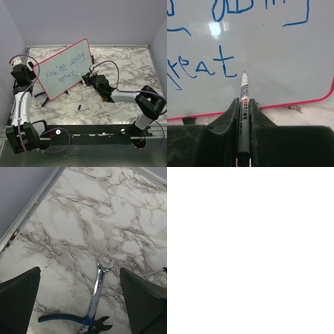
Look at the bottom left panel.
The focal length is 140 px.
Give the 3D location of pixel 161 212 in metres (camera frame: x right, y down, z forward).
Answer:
(0.244, -0.118, 0.434)

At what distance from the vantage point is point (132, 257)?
0.37 metres

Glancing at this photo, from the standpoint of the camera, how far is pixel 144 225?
1.336 feet

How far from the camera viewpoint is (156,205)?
43.6cm

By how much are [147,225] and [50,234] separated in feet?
0.91

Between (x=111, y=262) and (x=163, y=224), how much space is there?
0.22 m

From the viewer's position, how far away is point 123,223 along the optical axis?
394 mm

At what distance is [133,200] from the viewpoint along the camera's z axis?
0.42 m

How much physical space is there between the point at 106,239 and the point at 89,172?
0.21 metres

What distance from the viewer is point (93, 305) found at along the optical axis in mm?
318

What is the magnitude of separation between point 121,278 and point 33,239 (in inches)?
9.86

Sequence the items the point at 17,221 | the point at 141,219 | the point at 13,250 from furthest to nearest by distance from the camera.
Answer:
1. the point at 141,219
2. the point at 17,221
3. the point at 13,250

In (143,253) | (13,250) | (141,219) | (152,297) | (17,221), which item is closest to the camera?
(152,297)

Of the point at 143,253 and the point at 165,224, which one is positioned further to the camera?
the point at 165,224

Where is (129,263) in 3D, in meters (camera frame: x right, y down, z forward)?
(0.121, 0.036, 0.367)

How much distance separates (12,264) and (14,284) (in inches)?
9.37

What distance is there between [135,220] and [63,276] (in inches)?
10.13

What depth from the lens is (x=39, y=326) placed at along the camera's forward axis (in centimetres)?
28.9

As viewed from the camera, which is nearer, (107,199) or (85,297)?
(85,297)

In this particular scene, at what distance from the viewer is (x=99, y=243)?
1.193 ft

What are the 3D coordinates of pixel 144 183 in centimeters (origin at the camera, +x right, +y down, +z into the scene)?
(19.8, -21.7, 45.0)

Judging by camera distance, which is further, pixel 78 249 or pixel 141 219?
pixel 141 219

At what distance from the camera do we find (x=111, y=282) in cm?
34.4
